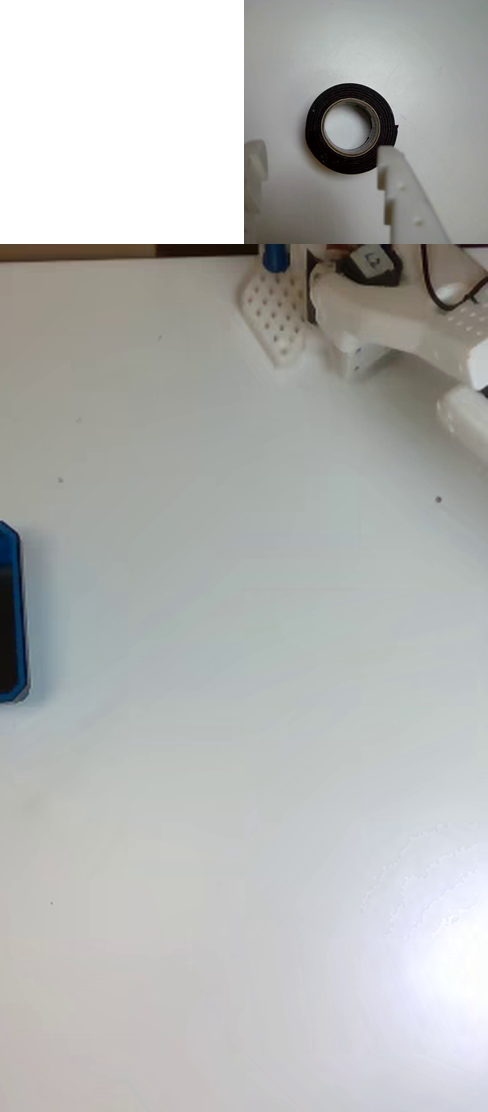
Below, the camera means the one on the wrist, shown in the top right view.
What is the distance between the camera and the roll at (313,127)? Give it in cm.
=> 14.6 centimetres
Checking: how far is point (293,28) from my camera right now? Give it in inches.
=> 6.5 inches
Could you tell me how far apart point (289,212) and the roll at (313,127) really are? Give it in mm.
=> 113 millimetres
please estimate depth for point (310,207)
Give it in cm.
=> 15.6 centimetres
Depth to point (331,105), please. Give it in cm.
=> 15.2 centimetres
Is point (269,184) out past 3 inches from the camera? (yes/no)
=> yes
